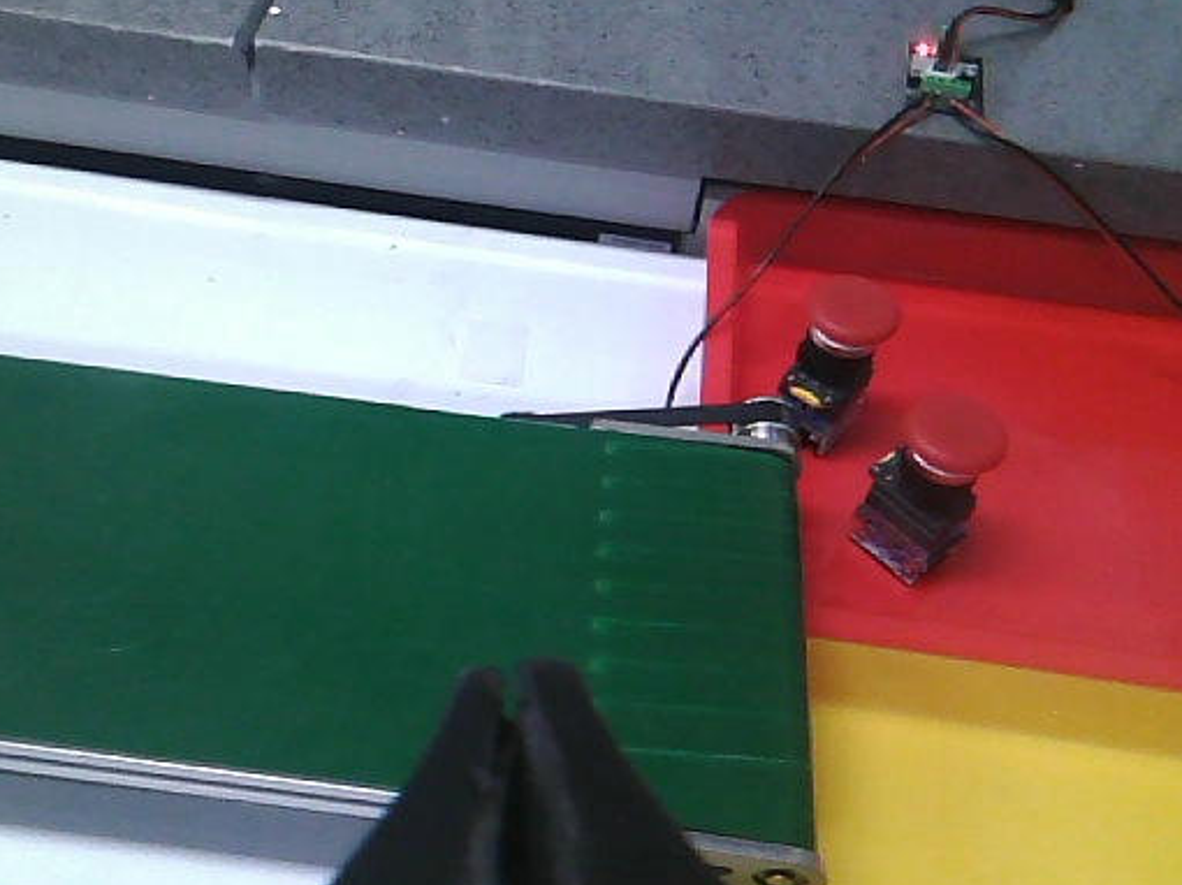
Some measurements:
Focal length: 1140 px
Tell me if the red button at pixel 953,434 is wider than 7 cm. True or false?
false
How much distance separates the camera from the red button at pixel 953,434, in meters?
~0.423 m
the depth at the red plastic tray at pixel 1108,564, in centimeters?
~48.2 cm
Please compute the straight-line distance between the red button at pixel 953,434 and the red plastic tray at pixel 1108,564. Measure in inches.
~4.7 in
